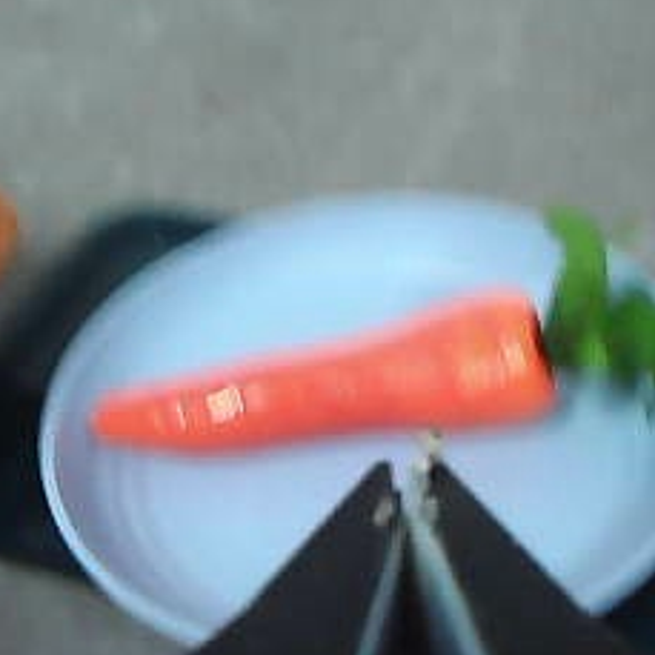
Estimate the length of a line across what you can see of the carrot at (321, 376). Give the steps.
Actual span ~ 13.4 cm
Edge pixels: (101, 401), (542, 352)
Span in pixels = sqrt((542 - 101)**2 + (401 - 352)**2) = 444 px
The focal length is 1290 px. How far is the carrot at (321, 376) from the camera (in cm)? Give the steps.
Depth = focal length * actual span / span in pixels = 1290 * 13.4 / 444 = 38.9 cm
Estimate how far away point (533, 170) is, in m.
0.52
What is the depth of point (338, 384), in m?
0.38
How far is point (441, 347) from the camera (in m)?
0.38
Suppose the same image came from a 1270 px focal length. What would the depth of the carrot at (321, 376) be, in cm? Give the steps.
Depth = focal length * actual span / span in pixels = 1270 * 13.4 / 444 = 38.3 cm
